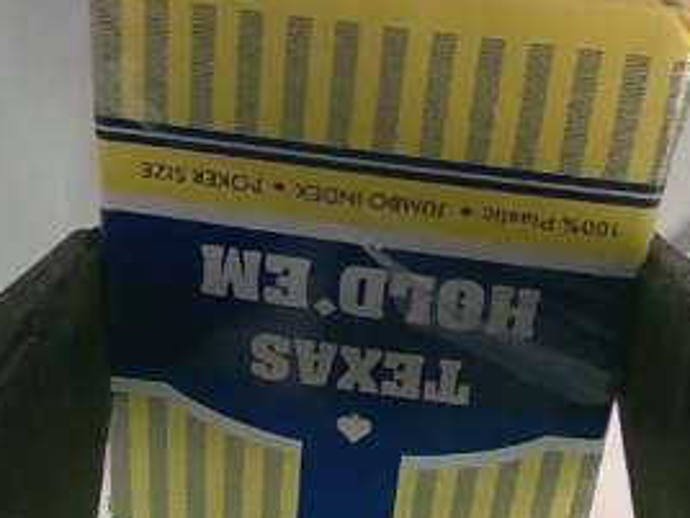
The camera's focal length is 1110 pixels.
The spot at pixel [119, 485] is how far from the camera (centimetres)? around 15.7 centimeters
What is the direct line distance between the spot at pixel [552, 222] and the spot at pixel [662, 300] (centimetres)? around 1.5 centimeters
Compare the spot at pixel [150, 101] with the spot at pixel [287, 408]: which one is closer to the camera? the spot at pixel [150, 101]
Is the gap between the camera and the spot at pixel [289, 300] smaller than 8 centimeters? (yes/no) no
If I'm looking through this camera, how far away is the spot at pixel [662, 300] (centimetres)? around 11.8 centimeters
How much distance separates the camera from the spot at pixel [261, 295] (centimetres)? around 13.4 centimeters
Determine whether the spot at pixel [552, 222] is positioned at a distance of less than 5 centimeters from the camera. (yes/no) no
